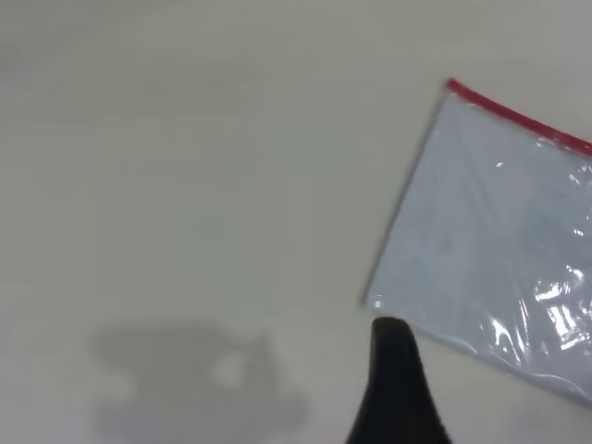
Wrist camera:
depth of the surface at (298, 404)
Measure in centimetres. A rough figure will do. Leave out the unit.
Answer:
45
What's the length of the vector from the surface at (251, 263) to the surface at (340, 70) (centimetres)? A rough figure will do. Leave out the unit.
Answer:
21
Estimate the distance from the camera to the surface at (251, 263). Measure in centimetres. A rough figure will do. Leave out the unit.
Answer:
48
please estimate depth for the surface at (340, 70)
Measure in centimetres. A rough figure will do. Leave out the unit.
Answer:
55
